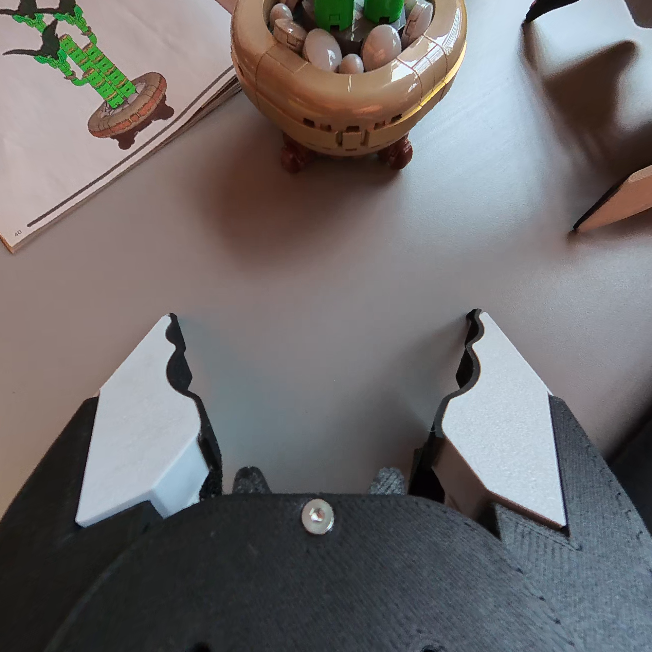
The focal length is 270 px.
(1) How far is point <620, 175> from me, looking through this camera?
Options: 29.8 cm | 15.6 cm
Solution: 15.6 cm
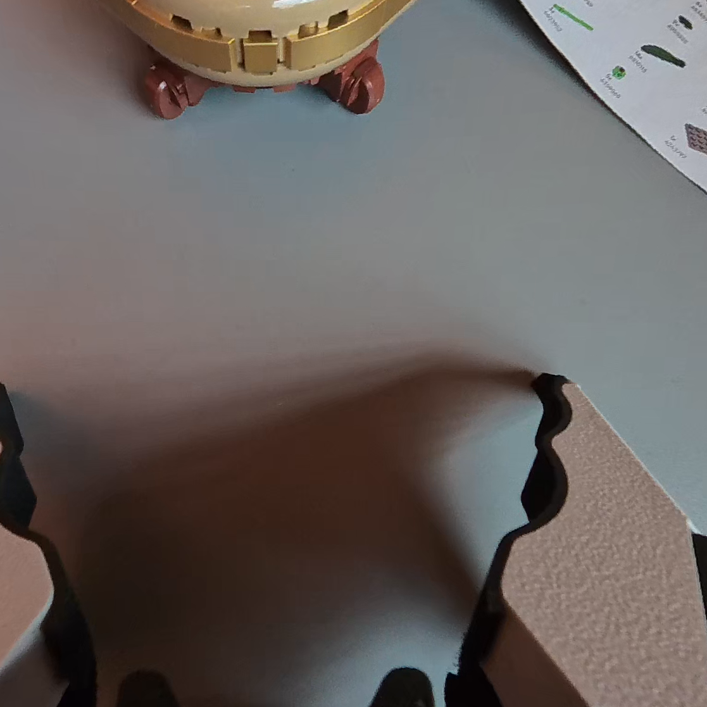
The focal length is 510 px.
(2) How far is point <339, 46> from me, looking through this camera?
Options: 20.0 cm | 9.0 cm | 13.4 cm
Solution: 13.4 cm
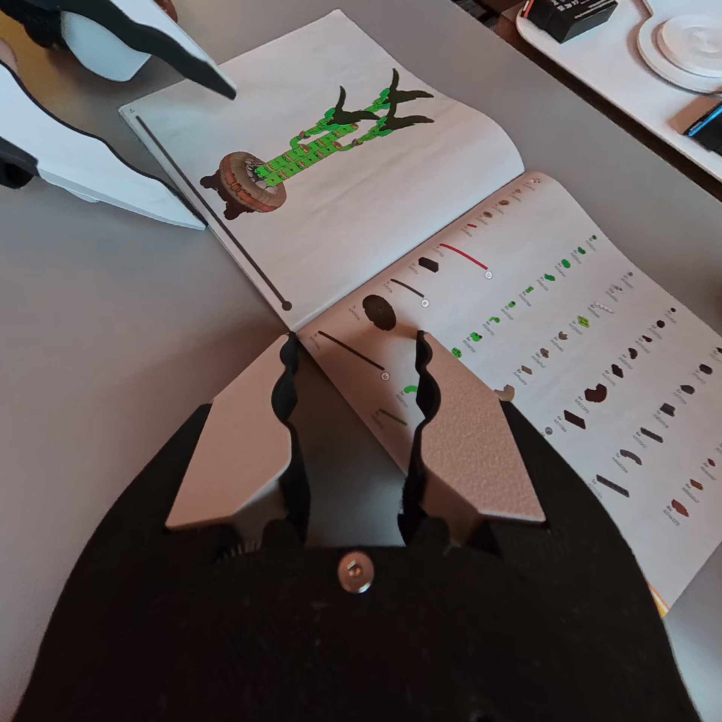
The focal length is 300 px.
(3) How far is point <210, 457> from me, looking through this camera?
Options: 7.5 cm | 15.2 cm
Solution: 7.5 cm
